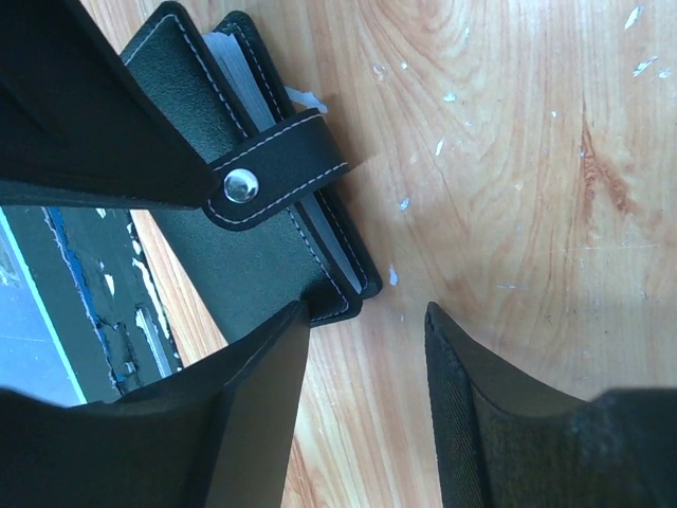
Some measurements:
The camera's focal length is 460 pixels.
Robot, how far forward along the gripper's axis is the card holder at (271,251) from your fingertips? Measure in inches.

0.6 in

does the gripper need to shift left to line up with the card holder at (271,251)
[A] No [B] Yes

B

